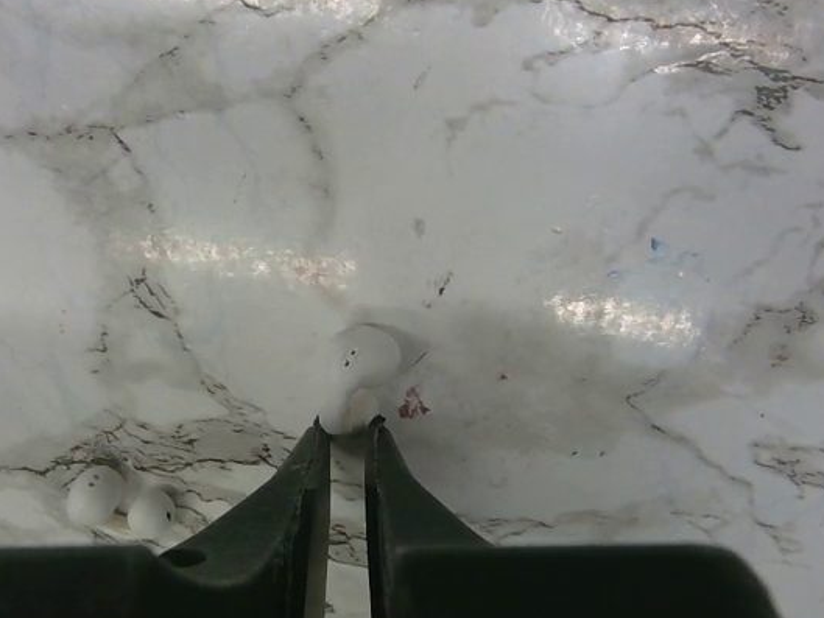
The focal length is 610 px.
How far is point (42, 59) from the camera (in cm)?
13.0
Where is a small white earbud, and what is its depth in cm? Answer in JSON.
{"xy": [95, 495], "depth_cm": 16.0}
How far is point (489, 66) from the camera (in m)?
0.12
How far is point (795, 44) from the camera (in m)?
0.11
